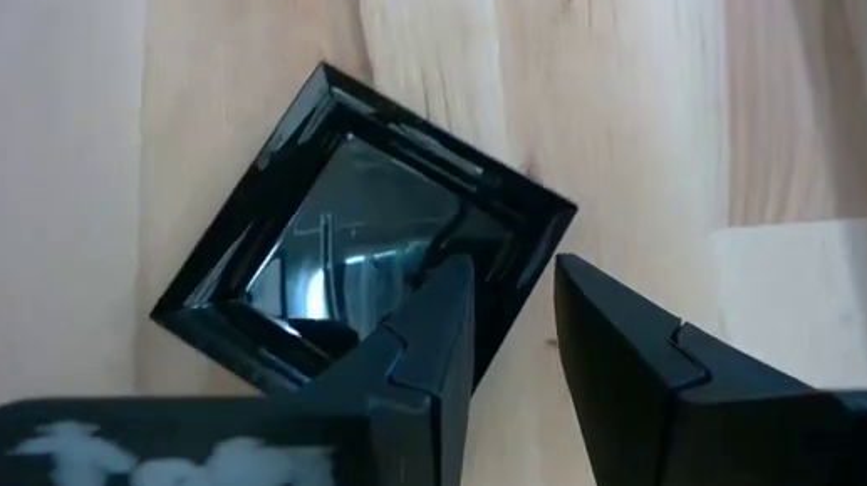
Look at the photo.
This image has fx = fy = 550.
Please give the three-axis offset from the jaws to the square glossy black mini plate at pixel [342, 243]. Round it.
Left 4 cm, up 0 cm, forward 1 cm.

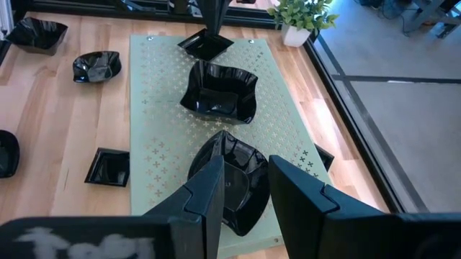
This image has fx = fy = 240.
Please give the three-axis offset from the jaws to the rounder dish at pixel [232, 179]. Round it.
Left 1 cm, down 8 cm, forward 11 cm.

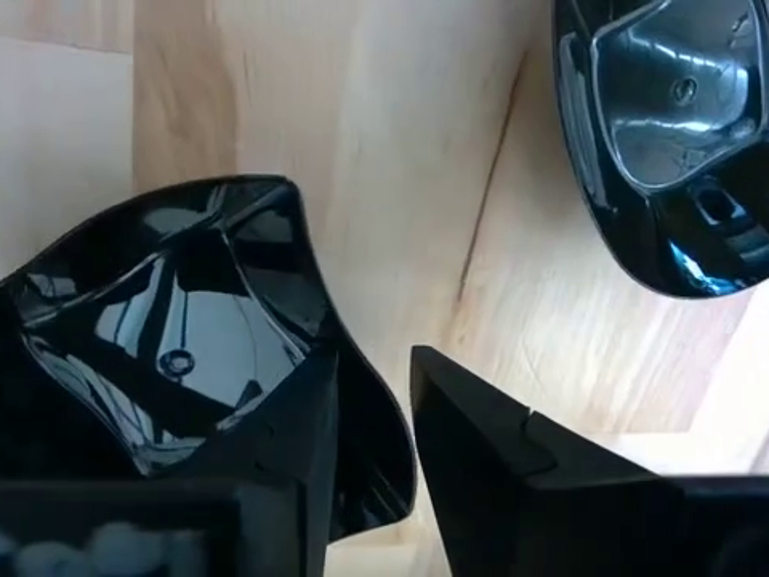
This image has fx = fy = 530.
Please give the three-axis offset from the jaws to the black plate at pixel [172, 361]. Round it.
Left 4 cm, up 1 cm, back 1 cm.

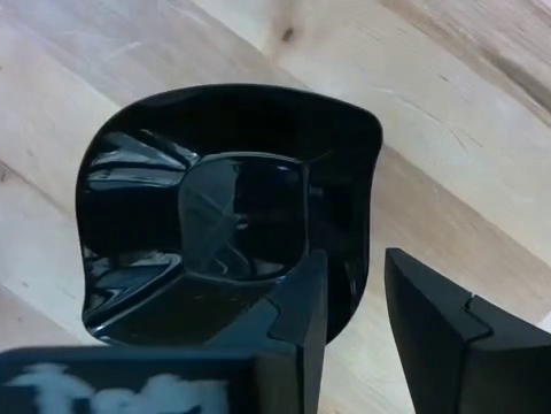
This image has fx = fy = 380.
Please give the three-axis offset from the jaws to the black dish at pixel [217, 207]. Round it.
Left 5 cm, up 1 cm, forward 1 cm.

